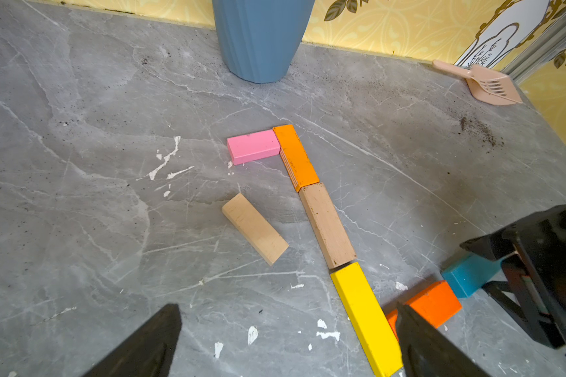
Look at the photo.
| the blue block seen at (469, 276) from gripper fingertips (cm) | 26.5 |
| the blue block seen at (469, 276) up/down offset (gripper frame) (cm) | down: 10.6 |
